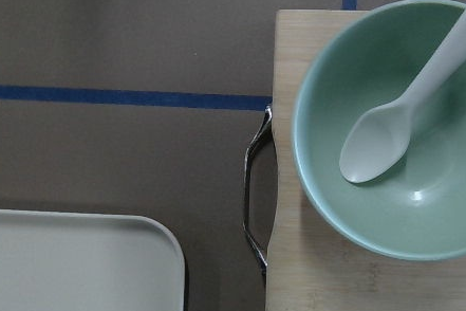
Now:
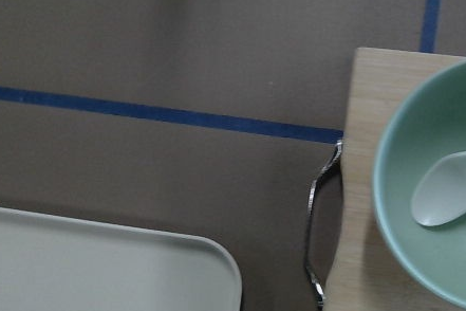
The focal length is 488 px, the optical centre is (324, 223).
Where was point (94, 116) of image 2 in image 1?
[19, 104]
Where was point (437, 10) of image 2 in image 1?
out of view
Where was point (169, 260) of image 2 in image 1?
[110, 242]
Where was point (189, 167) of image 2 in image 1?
[121, 147]
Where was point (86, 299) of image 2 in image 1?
[30, 289]
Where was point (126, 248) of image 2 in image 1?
[65, 233]
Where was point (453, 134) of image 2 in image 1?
[374, 89]
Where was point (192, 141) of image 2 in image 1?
[122, 120]
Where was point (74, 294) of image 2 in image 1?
[17, 285]
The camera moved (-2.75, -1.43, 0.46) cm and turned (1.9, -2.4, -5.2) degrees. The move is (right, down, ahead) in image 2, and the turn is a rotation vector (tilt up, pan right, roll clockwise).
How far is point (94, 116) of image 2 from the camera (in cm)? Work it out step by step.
Same point in image 1: (19, 104)
Lens distortion: small
With the camera's turn undone = (19, 104) rotated by (-1.9, 2.4, 5.2) degrees = (60, 98)
Shift in x = 60 - 94 = -34 px
Pixels from centre = 60 - 324 = -264 px
Depth = (focal length * move right - pixels from centre * move ahead) / shift = (488 * (-2.75) - (-264) * 0.46) / (-34) = (-1342 - (-121.44)) / (-34) = -1220.56 / (-34) = 35.9 cm
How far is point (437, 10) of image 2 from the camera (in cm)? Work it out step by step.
Same point in image 1: out of view, so can't triangulate
Depth: about 33.8 cm
